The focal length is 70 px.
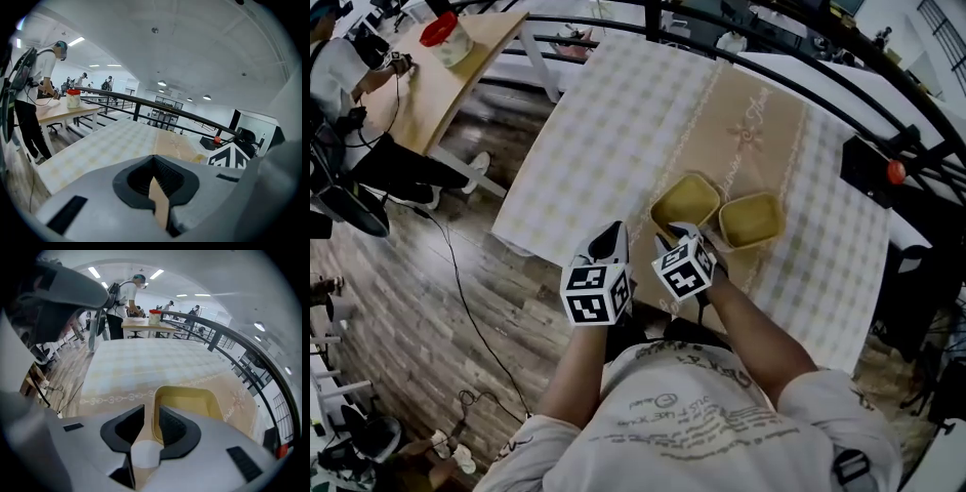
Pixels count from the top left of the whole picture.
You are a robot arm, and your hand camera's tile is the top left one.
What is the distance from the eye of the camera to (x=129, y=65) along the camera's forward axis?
8.366ft

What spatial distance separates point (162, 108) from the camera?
3.019ft

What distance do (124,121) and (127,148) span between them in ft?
1.323

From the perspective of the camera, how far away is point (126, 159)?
28.4 centimetres

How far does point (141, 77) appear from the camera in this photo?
13.599ft

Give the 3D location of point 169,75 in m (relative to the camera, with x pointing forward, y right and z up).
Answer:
(4.356, 1.166, 3.112)

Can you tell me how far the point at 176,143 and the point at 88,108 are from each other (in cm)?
111.9

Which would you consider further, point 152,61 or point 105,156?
point 152,61

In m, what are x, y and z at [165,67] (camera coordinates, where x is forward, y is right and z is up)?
(3.698, 0.736, 3.153)

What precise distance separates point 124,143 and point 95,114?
2.864ft

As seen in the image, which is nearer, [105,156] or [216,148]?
[105,156]

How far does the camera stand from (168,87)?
20.542 feet

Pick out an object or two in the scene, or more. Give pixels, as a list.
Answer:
- white ceiling (189, 48)

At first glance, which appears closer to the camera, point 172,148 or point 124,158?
point 124,158

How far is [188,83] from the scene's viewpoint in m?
4.702

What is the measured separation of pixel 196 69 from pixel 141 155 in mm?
4638

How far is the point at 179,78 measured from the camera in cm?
454.5

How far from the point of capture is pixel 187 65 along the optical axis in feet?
9.919
